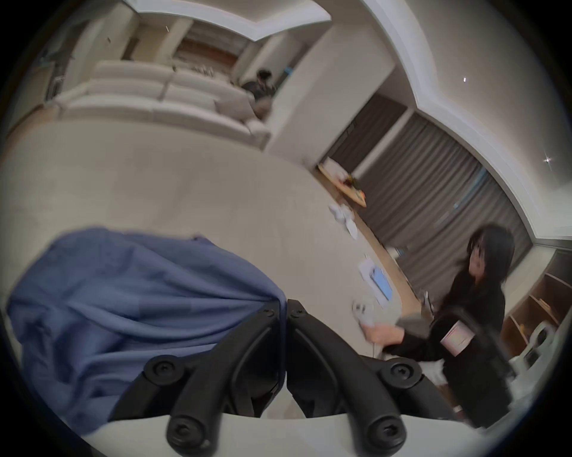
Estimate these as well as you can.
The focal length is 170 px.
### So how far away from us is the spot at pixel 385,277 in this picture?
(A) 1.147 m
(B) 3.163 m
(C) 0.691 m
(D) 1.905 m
(C)

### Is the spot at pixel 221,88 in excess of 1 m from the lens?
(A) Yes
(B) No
(A)

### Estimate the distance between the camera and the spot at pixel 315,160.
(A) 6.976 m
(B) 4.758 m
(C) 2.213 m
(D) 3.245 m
(C)

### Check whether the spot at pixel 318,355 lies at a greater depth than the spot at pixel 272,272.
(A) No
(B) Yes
(A)

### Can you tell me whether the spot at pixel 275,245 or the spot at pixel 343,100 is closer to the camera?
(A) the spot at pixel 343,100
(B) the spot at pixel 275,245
(B)

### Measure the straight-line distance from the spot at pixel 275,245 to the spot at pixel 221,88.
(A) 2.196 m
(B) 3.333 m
(A)

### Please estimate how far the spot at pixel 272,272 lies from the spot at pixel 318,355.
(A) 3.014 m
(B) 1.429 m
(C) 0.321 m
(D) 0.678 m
(C)

